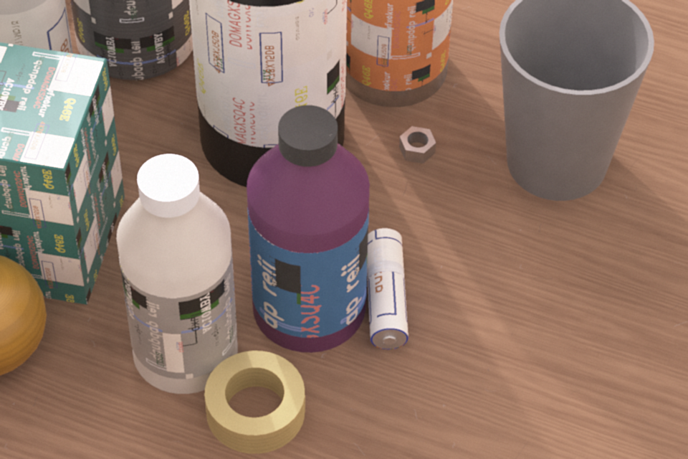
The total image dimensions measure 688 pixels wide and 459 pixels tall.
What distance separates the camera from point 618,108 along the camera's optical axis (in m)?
1.035

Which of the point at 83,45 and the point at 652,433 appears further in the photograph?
the point at 83,45

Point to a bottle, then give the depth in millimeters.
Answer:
(177, 277), 936 millimeters

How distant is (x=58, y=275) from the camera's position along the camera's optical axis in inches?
40.81

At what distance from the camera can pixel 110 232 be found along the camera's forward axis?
1082 mm

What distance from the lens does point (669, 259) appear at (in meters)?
1.080

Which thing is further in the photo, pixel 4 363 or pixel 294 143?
pixel 4 363

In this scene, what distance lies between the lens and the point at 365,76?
1134 mm

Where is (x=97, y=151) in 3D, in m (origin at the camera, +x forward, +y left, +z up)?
(1.022, 0.135, 0.043)

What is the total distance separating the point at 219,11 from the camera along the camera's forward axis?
99.8cm

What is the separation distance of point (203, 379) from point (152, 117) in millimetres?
203

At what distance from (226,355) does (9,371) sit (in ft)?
0.387

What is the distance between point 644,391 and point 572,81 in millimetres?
200

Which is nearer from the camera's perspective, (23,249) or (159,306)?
(159,306)

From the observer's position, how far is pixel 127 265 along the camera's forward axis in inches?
37.17

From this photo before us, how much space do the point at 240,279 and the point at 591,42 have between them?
24.7 centimetres

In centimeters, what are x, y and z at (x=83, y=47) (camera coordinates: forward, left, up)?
(115.2, 16.1, 11.3)

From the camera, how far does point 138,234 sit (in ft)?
3.062

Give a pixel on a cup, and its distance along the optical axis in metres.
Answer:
[574, 56], 1.099 metres
